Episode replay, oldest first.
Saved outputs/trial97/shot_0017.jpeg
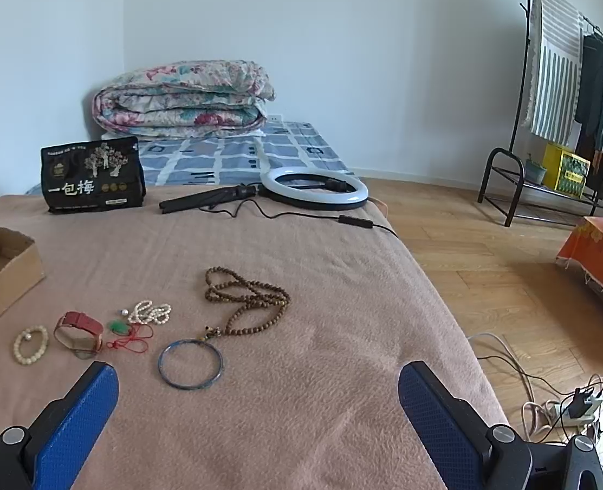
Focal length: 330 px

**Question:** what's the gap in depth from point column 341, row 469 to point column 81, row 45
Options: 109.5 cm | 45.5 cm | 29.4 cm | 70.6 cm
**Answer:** 70.6 cm

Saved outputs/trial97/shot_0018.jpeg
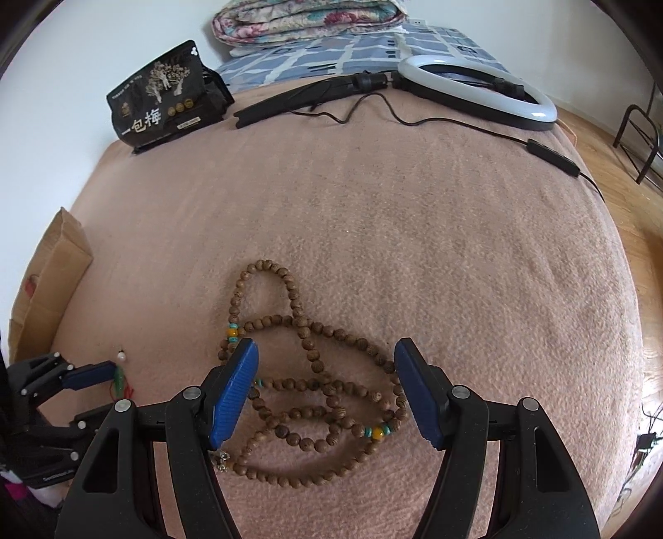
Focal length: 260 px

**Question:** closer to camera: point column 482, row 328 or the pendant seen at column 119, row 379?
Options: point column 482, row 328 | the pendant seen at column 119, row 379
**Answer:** point column 482, row 328

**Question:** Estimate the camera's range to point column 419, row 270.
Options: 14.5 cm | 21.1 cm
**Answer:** 14.5 cm

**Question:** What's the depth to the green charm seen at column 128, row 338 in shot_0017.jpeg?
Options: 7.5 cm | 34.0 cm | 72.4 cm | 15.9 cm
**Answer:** 34.0 cm

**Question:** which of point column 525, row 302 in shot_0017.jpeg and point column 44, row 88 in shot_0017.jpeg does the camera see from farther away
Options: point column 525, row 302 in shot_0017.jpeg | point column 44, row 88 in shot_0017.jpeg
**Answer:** point column 525, row 302 in shot_0017.jpeg

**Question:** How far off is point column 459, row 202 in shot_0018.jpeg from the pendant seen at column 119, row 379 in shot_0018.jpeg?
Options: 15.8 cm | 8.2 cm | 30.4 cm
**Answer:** 30.4 cm

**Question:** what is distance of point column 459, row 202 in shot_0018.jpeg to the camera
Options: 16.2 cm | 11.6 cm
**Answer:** 16.2 cm

